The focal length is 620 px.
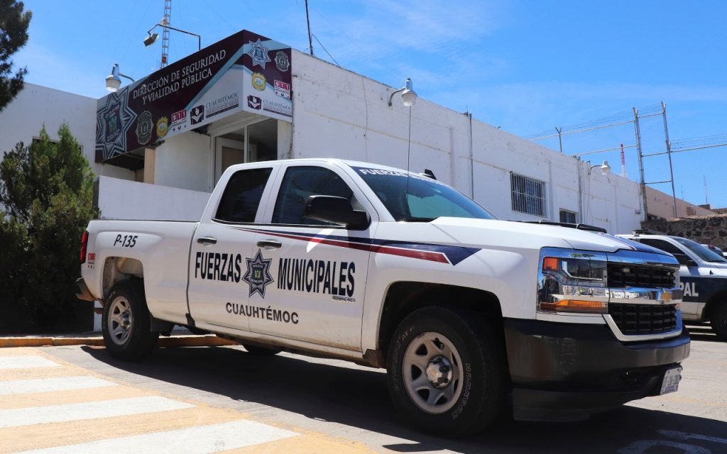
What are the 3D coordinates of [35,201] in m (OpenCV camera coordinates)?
(-5.46, -0.42, 10.28)

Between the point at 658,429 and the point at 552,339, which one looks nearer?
the point at 552,339

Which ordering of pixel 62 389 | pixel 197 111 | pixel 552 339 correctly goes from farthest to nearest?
pixel 197 111 → pixel 62 389 → pixel 552 339

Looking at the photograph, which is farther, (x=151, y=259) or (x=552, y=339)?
(x=151, y=259)

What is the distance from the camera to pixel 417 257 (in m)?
4.22

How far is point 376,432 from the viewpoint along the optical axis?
14.0 feet

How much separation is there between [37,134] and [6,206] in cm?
604

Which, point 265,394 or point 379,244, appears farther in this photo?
point 265,394

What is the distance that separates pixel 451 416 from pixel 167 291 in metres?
3.23

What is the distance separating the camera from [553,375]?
363 cm

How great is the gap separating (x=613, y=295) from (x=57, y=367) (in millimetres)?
5224

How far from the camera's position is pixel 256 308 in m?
5.14

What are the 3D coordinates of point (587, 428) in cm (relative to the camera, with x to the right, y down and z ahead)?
(166, 150, 458)

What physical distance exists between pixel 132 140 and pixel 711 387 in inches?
569

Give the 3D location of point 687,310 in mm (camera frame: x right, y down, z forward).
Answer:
(5544, 1427, 10562)

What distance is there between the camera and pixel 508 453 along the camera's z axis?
3844 mm

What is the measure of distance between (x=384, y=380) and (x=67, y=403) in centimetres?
301

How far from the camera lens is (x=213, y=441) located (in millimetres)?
3807

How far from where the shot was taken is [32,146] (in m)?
11.4

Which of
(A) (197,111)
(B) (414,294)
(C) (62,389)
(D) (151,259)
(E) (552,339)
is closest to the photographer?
(E) (552,339)

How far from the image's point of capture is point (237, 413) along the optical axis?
15.0ft

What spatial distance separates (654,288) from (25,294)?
32.1 feet

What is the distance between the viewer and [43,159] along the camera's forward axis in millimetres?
11062
